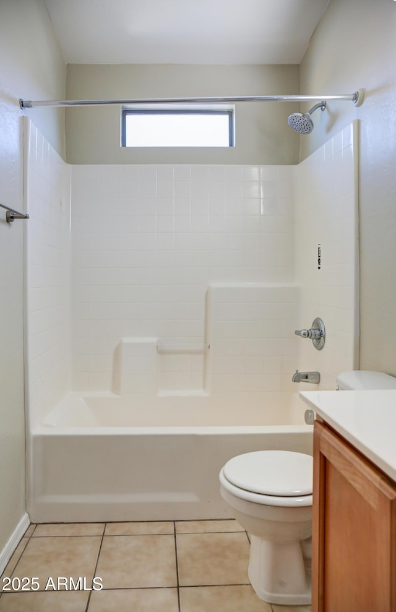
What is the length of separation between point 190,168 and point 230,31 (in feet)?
2.69

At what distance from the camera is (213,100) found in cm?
212

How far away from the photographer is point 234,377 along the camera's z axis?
9.20ft

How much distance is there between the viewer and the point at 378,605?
30.1 inches

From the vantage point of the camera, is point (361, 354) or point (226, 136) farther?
point (226, 136)

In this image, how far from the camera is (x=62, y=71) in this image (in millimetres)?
2768

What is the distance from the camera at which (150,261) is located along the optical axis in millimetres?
2857

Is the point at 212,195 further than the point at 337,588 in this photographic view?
Yes

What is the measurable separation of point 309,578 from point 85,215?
235 centimetres

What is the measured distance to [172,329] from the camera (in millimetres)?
2881

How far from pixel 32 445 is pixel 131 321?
1.06m

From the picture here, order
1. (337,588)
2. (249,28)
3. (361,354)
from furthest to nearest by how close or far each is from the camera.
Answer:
(249,28)
(361,354)
(337,588)

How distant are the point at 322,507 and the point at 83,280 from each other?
2181 mm

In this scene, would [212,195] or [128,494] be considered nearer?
[128,494]

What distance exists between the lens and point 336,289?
2.20 metres

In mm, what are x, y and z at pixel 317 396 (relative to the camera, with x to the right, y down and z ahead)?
(324, 246, 1163)

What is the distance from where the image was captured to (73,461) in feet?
6.70

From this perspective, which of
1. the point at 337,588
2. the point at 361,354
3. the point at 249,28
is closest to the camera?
the point at 337,588

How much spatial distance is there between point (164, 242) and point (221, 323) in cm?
66

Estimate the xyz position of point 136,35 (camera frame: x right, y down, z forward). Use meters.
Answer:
(-0.37, -1.64, 2.58)

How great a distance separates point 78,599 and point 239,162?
2.55 metres

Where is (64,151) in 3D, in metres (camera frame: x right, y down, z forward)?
(-0.88, -1.02, 2.83)

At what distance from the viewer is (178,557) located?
1769mm
